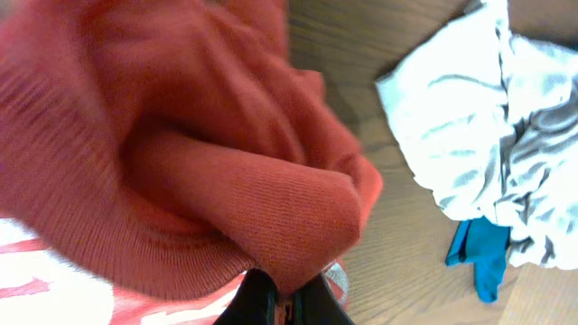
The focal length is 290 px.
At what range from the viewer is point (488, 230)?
0.34m

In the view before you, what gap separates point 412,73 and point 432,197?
134mm

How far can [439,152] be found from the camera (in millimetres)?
256

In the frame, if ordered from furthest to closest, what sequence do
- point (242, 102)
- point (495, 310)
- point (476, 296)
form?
point (495, 310) > point (476, 296) > point (242, 102)

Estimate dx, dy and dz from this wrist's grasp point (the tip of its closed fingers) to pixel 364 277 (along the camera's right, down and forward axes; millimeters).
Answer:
(73, 73, 176)

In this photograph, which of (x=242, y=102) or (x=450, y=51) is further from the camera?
(x=450, y=51)

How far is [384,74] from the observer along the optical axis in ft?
0.68

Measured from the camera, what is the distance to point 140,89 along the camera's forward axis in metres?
0.11

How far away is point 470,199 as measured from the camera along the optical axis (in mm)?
294

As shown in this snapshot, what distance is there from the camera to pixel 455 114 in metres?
0.25

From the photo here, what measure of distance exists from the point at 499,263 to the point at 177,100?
470 mm

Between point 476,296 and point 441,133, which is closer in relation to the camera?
point 441,133

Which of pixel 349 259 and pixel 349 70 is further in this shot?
pixel 349 259

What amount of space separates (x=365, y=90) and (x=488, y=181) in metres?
0.19

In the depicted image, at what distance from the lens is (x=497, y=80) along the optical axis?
0.833ft

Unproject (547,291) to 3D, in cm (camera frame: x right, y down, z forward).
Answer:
(43.0, 21.4, 47.9)

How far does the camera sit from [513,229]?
1.075 ft

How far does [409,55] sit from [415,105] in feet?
0.12

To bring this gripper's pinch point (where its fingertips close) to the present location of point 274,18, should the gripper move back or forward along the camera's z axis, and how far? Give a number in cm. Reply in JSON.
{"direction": "forward", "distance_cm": 4.9}

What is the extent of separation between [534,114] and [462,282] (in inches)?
9.27

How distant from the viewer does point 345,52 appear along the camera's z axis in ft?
0.61

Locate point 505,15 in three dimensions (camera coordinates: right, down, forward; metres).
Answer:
(0.176, -0.117, 0.233)

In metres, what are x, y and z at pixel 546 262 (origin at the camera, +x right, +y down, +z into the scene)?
(0.293, 0.114, 0.326)

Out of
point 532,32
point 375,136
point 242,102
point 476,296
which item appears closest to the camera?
point 242,102

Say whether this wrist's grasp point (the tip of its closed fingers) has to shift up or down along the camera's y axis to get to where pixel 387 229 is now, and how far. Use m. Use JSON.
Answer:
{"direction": "down", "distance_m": 0.028}

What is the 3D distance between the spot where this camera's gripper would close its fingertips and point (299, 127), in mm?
71

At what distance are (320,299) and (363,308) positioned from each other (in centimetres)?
26.2
